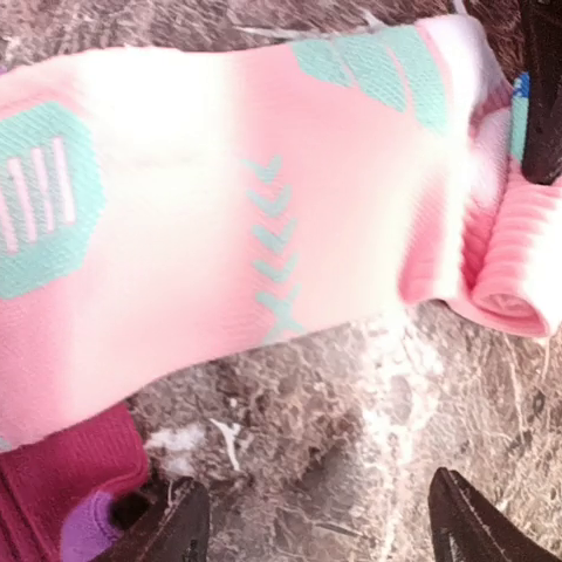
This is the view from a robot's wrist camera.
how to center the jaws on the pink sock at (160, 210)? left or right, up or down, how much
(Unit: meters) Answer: left by 0.038 m, up by 0.066 m
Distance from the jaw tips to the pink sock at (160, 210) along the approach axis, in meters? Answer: 0.025 m
